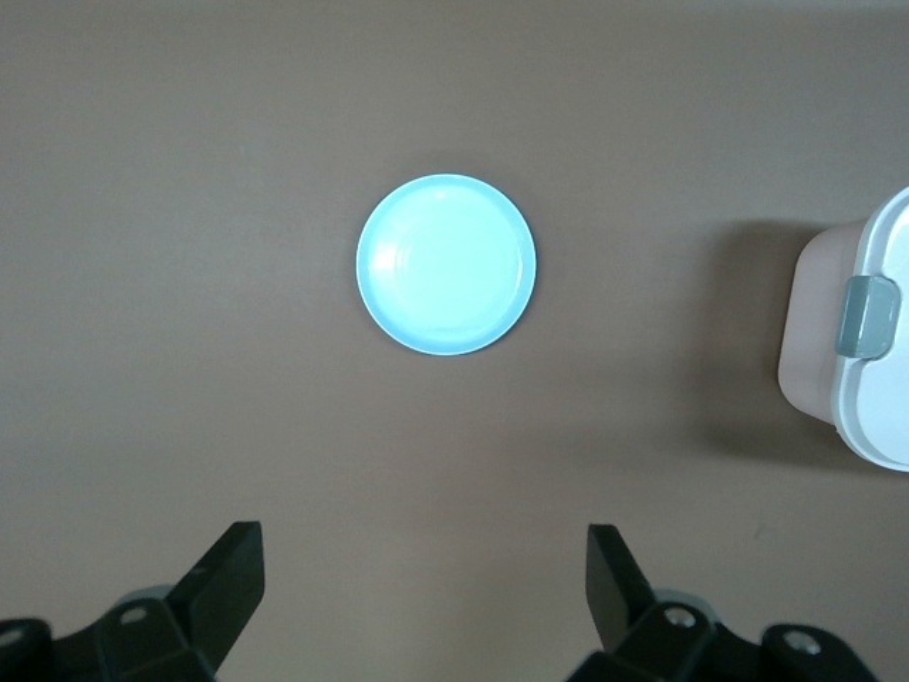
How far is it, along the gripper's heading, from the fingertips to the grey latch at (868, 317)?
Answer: 27.1 centimeters.
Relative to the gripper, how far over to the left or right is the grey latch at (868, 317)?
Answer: Right: 33.1 centimeters.
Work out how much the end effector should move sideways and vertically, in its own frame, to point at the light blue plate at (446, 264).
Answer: Left: 0.3 centimeters and up: 11.2 centimeters.
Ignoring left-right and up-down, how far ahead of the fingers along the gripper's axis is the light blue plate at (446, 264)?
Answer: 42.9 centimeters.
